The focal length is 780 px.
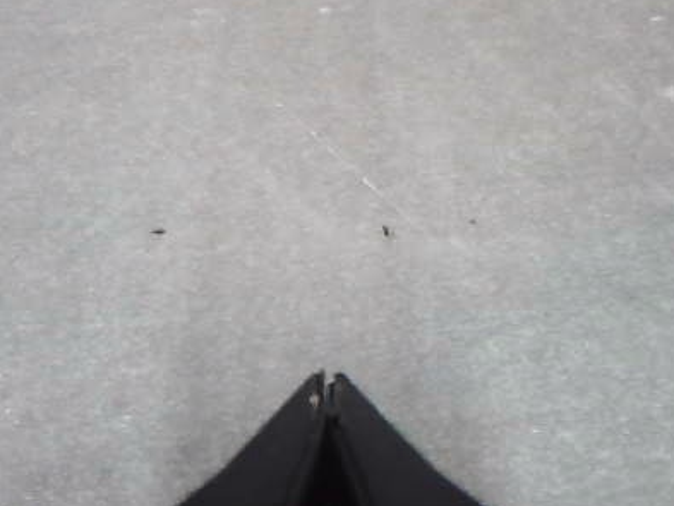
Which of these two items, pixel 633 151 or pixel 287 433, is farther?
pixel 633 151

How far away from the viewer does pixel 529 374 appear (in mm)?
210

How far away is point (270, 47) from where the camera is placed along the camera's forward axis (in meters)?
0.317

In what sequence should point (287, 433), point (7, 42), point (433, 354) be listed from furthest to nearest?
1. point (7, 42)
2. point (433, 354)
3. point (287, 433)

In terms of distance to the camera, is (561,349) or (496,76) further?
(496,76)

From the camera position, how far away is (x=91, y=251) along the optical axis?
0.785 ft

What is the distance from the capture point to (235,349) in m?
0.215

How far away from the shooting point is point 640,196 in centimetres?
25.8

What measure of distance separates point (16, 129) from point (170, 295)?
10.2 cm

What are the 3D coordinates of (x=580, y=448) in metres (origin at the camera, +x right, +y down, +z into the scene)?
(0.061, 0.049, 0.196)

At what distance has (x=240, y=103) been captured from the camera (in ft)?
0.954

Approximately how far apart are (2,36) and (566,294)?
24.6cm

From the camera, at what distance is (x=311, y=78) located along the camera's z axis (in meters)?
0.303

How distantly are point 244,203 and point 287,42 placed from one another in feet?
0.316

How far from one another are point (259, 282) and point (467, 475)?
0.270 feet

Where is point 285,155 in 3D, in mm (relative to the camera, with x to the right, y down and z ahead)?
(-18, -34, 272)

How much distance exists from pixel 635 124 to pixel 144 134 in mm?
177

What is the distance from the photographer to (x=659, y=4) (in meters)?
0.341

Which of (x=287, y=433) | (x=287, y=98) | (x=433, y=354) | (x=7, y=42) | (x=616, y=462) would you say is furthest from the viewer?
(x=7, y=42)

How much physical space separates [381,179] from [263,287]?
2.40 inches

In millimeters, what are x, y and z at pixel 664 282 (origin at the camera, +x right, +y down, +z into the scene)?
(97, 9, 233)

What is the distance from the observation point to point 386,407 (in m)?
0.203
